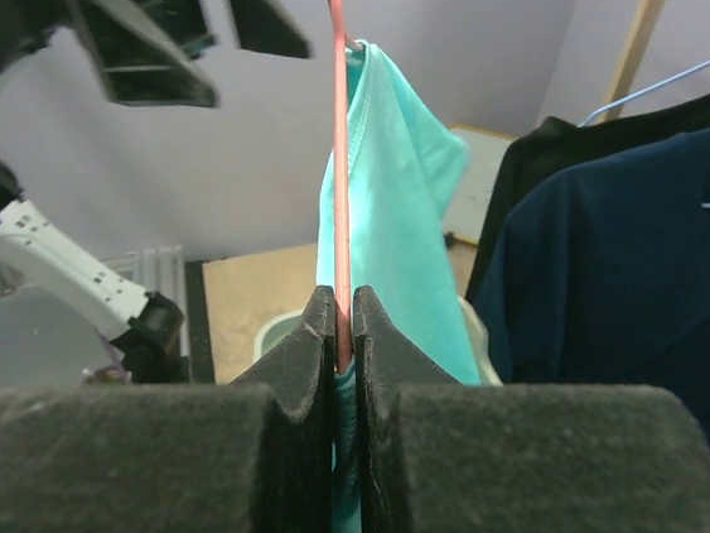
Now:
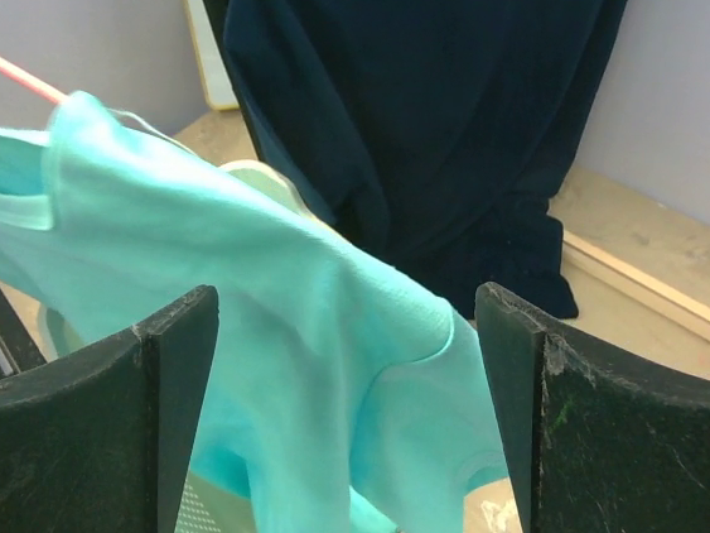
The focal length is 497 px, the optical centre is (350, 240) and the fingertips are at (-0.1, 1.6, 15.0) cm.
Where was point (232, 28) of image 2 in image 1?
[517, 214]
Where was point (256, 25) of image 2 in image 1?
[536, 219]
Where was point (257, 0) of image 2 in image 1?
[546, 205]
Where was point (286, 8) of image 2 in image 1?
[566, 217]
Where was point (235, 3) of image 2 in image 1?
[530, 200]
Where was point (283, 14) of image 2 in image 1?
[560, 220]
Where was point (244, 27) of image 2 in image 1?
[526, 217]
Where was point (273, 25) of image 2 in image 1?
[548, 223]
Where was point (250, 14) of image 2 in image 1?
[536, 210]
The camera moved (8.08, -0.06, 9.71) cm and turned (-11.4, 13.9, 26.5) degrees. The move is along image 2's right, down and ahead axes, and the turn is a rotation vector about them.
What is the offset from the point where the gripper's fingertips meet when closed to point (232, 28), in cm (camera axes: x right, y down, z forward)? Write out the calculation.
Same point in image 1: (517, 214)
Lens distortion: small
Corrected for the turn = (517, 214) rotated by (11.4, -13.9, -26.5) degrees = (347, 74)
Shift in x = 347 − 232 = 115 px
Pixels from centre = 347 − 350 = -3 px
Depth = (focal length × move right − pixels from centre × move ahead) / shift = (497 × 8.08 − (-3) × 9.71) / 115 = (4015.76 − (-29.13)) / 115 = 4044.89 / 115 = 35.2 cm
Right of the camera = (x − centre x) × depth / focal length = (232 − 350) × 35.2 / 497 = -8.4 cm
Down from the camera = (y − centre y) × depth / focal length = (28 − 240) × 35.2 / 497 = -15.0 cm
Offset = (right, down, depth) − fingertips = (-8.4, -15.0, 35.2) − (-0.1, 1.6, 15.0) = (-8.3, -16.6, 20.2) cm
Between the fingers? no
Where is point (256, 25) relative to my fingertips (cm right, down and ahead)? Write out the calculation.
Same point in image 1: (536, 219)
Lens distortion: small
Corrected for the turn = (536, 219) rotated by (11.4, -13.9, -26.5) degrees = (366, 71)
Shift in x = 366 − 256 = 110 px
Pixels from centre = 366 − 350 = 16 px
Depth = (focal length × move right − pixels from centre × move ahead) / shift = (497 × 8.08 − 16 × 9.71) / 110 = (4015.76 − 155.36) / 110 = 3860.4 / 110 = 35.1 cm
Right of the camera = (x − centre x) × depth / focal length = (256 − 350) × 35.1 / 497 = -6.6 cm
Down from the camera = (y − centre y) × depth / focal length = (25 − 240) × 35.1 / 497 = -15.2 cm
Offset = (right, down, depth) − fingertips = (-6.6, -15.2, 35.1) − (-0.1, 1.6, 15.0) = (-6.5, -16.8, 20.1) cm
Between the fingers? no
